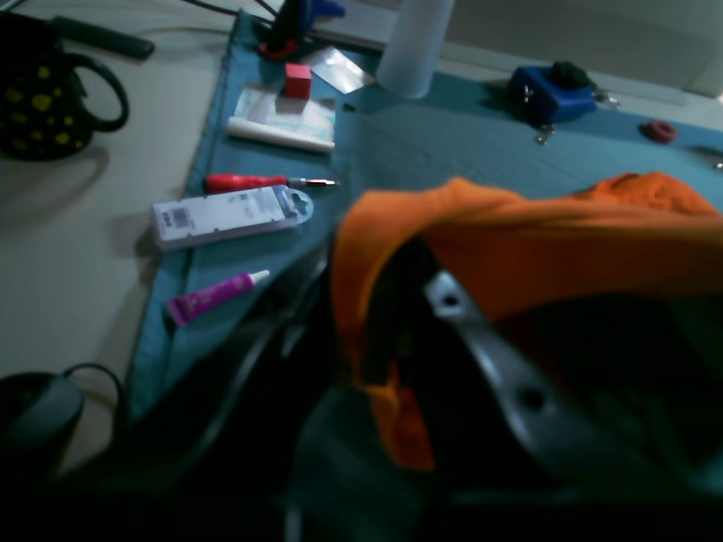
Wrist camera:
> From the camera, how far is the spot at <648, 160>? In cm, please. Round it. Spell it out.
sixty-three centimetres
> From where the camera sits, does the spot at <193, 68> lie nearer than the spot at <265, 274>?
no
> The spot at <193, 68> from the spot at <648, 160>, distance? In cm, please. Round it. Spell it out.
sixty-eight centimetres
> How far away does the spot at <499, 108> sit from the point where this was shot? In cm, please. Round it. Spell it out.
sixty-three centimetres
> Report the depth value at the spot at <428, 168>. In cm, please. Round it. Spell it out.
fifty-one centimetres
